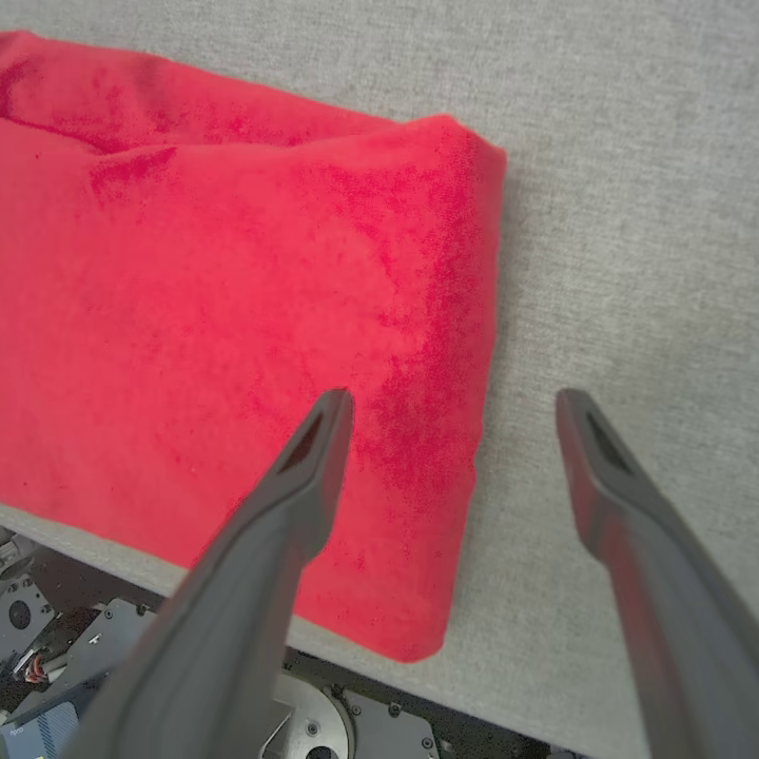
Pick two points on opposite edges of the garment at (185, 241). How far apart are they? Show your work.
Physical span ≈ 15.8 cm
Edge pixels: (124, 542), (220, 77)
Apparent span = √((220 − 124)² + (542 − 77)²) = 475 px
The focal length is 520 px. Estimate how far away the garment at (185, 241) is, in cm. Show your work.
Depth = focal length × physical span / apparent span = 520 × 15.8 / 475 = 17.3 cm
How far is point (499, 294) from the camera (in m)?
0.158
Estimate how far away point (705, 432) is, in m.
0.148
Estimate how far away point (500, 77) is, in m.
0.158
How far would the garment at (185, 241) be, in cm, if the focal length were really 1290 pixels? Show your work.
Depth = focal length × physical span / apparent span = 1290 × 15.8 / 475 = 42.9 cm
